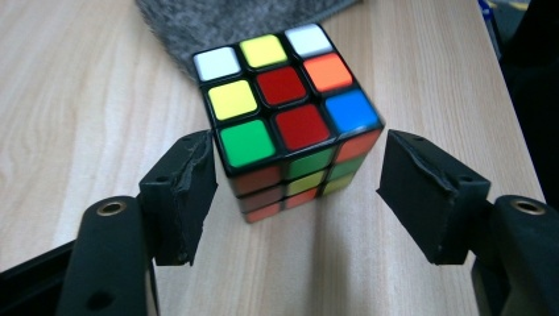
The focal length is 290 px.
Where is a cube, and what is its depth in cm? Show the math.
Location: (297, 123)
Edges: (215, 142), (361, 87)
Apparent size = √((361 − 215)² + (142 − 87)²) = 156 px
True size ≈ 5.0 cm
Depth = focal length × true size ÷ apparent size = 290 × 5.0 ÷ 156 = 9.3 cm
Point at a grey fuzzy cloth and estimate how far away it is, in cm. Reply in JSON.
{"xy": [194, 26], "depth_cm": 16.7}
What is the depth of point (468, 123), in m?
0.16
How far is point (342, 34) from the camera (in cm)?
19.7
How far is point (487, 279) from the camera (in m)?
0.06
